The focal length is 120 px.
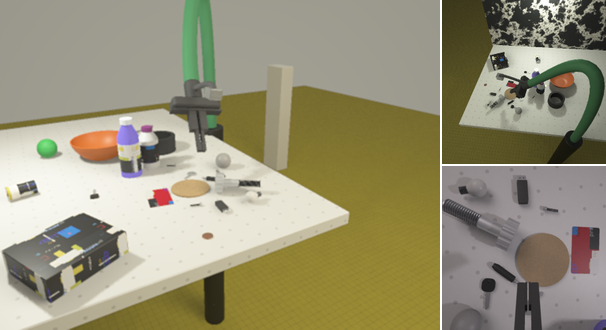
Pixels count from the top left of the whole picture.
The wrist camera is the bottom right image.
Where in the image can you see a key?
(488, 289)

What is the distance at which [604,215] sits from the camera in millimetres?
230

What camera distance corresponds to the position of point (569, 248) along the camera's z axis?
0.732ft

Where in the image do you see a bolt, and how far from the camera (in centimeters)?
(484, 223), 17.7 centimeters

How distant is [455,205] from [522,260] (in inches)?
4.99

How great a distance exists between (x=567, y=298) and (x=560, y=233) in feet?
0.389

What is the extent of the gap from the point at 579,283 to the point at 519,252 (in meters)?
0.125

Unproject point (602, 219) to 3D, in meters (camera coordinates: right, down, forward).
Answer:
(0.148, -0.055, 0.229)

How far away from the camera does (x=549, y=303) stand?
0.718 feet

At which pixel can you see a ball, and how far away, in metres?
(467,320), 0.171 metres

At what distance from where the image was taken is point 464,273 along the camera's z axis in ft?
0.678

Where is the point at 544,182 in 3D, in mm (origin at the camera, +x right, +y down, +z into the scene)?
(36, -117, 220)

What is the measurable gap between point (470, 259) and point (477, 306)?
78 millimetres

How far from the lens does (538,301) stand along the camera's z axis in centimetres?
11.1

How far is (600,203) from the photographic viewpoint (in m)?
0.229

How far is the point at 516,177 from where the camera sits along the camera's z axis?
21.6 centimetres

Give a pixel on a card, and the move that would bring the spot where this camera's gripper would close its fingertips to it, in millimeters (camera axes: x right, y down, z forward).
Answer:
(585,250), offset (108, -34, 94)

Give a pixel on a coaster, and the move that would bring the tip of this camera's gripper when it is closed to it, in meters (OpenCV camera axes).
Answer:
(543, 259), offset (0.030, -0.019, 0.083)

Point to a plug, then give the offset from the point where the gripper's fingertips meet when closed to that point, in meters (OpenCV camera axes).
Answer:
[504, 273], offset (-0.035, 0.001, 0.070)

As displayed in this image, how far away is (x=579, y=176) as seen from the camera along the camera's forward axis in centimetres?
22.6
